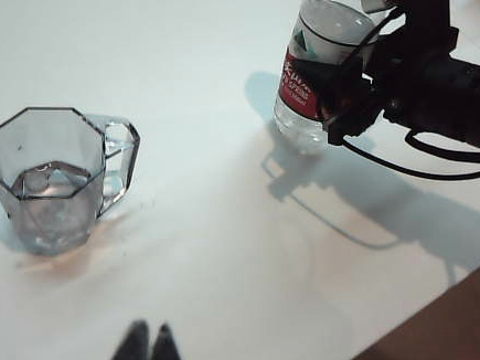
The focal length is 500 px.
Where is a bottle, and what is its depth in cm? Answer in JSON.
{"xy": [332, 24], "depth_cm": 39.2}
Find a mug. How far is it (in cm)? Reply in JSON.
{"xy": [61, 163], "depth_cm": 41.9}
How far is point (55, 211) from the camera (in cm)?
34.3
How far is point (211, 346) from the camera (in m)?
0.386
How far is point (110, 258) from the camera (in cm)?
41.3
